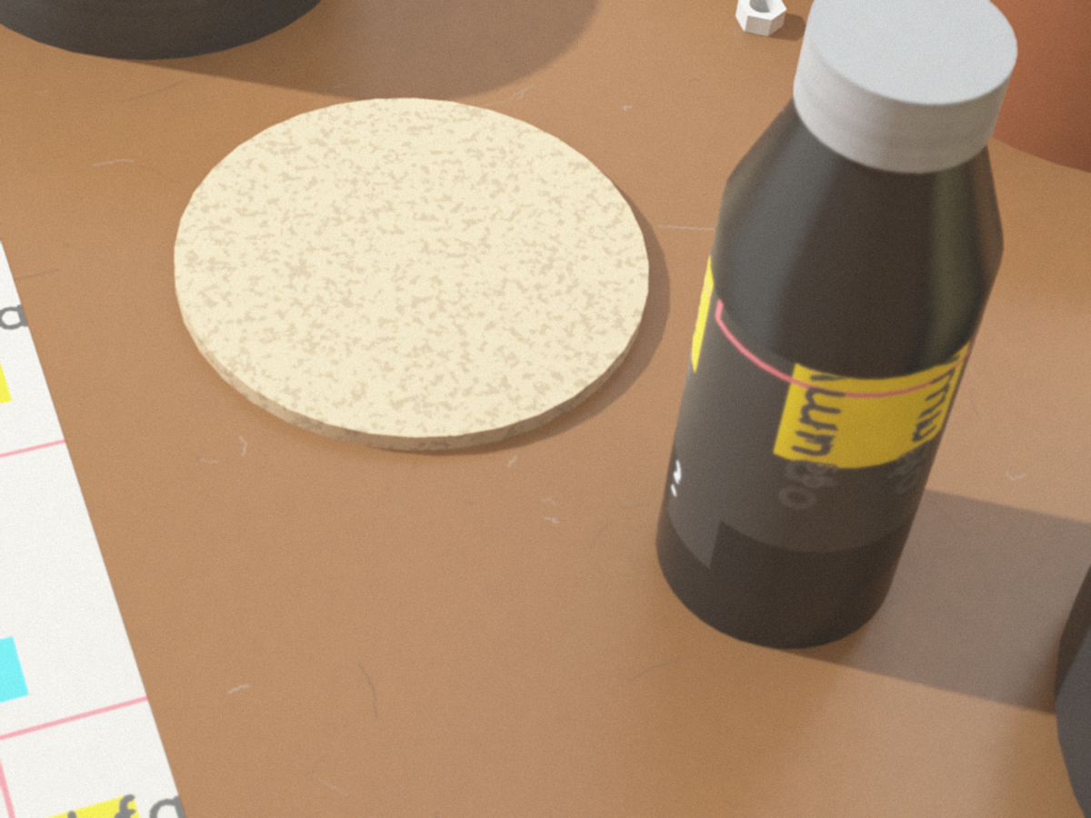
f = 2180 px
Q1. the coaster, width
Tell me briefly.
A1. Something like 9.4 cm.

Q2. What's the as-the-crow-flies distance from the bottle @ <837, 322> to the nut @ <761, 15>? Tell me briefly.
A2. 18.8 cm or so.

